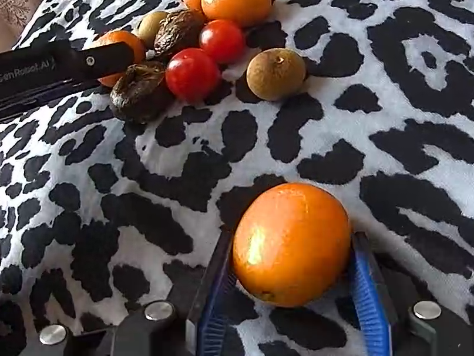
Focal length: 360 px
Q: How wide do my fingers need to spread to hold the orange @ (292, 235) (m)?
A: Edge to edge, the orange @ (292, 235) spans 0.035 m.
